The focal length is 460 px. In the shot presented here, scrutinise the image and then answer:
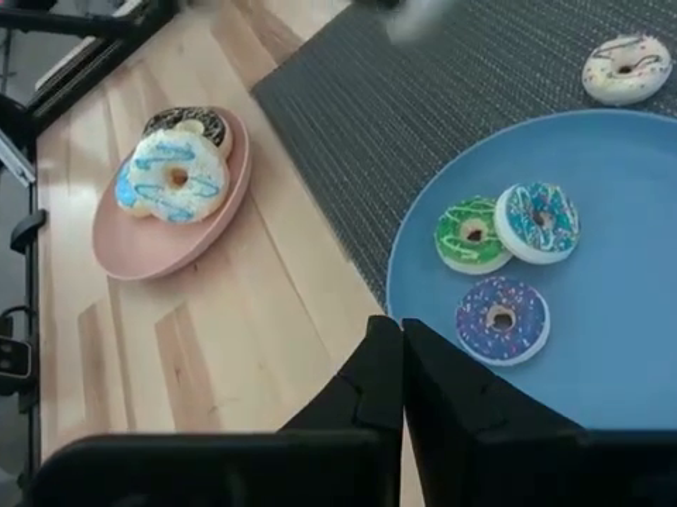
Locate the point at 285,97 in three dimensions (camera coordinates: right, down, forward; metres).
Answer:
(-0.051, -0.153, 0.454)

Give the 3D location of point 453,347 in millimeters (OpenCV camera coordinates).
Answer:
(22, 18, 87)

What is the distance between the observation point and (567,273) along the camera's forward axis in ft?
0.817

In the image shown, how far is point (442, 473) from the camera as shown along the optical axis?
0.072 meters

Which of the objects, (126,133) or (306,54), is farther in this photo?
(126,133)

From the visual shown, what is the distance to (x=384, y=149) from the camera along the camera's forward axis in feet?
1.185

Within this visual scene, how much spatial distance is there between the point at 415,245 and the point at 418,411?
0.648 ft

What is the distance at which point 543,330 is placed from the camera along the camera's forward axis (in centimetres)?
22.8

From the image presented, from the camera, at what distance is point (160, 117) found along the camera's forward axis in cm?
44.0

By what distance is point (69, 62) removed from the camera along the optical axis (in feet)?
2.414

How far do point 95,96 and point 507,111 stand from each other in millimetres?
616

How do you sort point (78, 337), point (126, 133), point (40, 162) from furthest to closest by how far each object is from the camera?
point (40, 162)
point (126, 133)
point (78, 337)

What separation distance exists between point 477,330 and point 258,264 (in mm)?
192

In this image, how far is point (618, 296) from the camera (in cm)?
23.2

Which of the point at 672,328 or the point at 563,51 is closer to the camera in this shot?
the point at 672,328

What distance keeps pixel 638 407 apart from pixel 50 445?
443 millimetres

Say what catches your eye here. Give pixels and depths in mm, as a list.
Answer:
- white-and-blue donut [538,221]: 245 mm
- purple donut [502,320]: 243 mm
- cream donut [625,65]: 273 mm
- green donut [470,234]: 266 mm

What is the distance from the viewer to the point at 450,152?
32.9 centimetres
